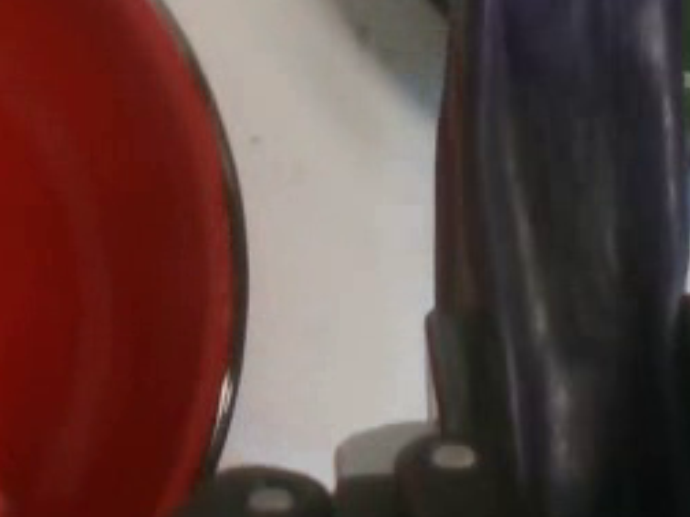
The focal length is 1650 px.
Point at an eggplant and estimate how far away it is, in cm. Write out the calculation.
Pixel: (565, 146)
Endpoints: (442, 99), (679, 81)
Size in pixels = sqrt((679 - 442)^2 + (99 - 81)^2) = 238 px
True size ≈ 2.6 cm
Distance from the camera = focal length * true size / size in pixels = 1650 * 2.6 / 238 = 18.0 cm
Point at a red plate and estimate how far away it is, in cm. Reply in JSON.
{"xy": [53, 255], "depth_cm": 37.8}
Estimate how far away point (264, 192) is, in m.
0.393
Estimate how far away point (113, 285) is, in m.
0.372
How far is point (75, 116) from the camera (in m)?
0.385
